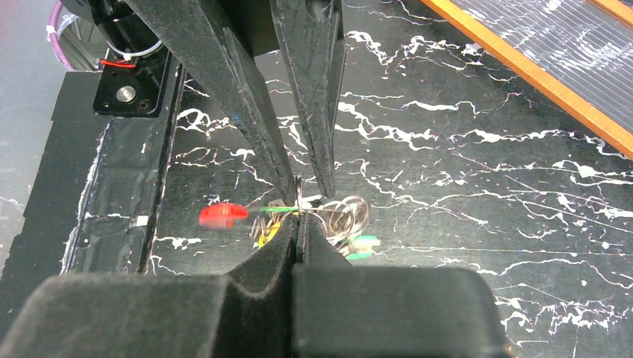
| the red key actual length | 5 centimeters |
